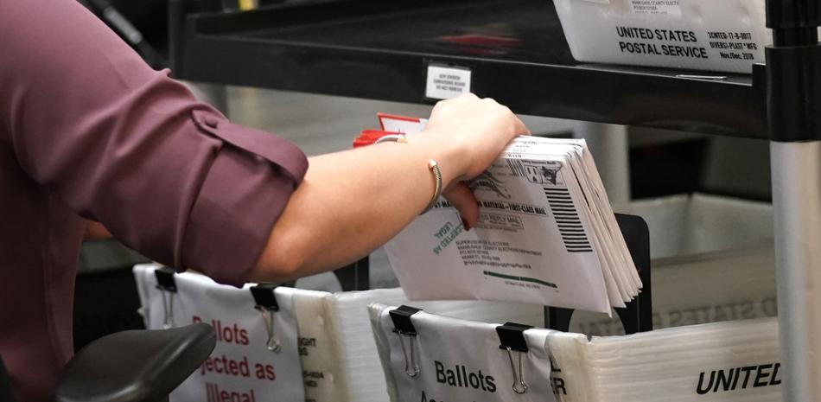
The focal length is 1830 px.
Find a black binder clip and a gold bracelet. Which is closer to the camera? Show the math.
Black binder clip: at (408, 332), depth ≈ 162.2 cm
Gold bracelet: at (429, 166), depth ≈ 145.6 cm
Comparison: 145.6 < 162.2
Answer: gold bracelet
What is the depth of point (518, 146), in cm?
151.9
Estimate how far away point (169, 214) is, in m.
1.36
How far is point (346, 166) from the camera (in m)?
1.43
